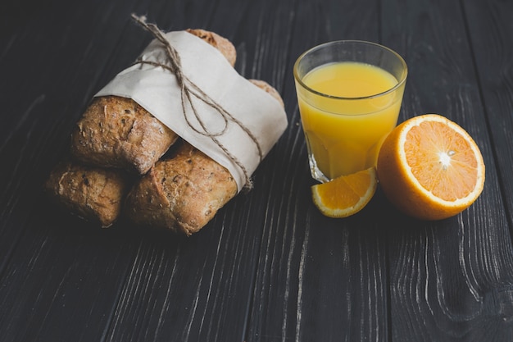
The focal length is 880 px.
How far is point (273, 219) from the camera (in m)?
0.675
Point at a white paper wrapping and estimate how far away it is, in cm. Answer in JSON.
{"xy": [217, 88], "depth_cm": 68.9}
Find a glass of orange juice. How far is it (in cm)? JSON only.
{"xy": [347, 104], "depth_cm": 64.1}
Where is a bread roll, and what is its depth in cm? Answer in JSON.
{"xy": [129, 127], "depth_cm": 64.1}
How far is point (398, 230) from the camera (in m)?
0.656
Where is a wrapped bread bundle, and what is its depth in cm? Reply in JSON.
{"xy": [171, 113], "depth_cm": 65.9}
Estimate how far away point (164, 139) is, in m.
0.655
